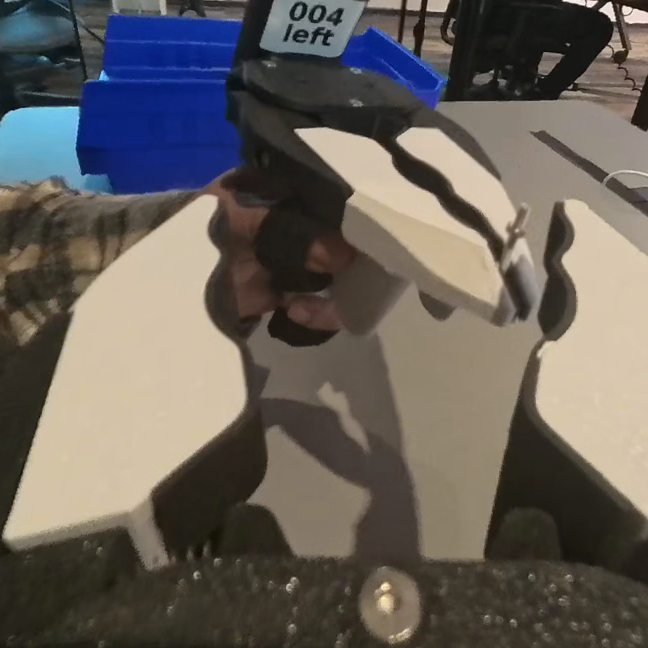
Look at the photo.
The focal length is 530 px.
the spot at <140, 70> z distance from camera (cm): 54.8
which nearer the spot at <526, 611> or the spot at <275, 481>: spot at <526, 611>
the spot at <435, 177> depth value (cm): 17.2
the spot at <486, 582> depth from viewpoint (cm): 5.4
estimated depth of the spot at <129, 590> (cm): 5.7
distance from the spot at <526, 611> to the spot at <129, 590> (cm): 3.7
